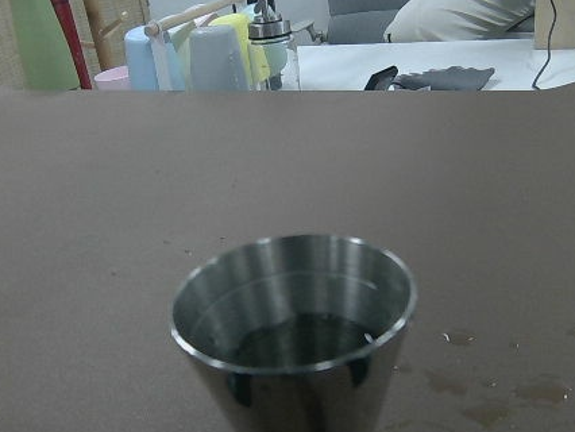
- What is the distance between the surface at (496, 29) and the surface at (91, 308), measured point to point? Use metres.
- about 1.276 m
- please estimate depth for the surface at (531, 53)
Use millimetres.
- about 1098 mm
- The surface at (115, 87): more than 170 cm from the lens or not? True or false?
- false
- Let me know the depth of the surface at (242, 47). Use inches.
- about 30.8 in
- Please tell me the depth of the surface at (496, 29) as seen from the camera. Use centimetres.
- about 138.7 cm
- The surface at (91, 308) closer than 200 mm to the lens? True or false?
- false
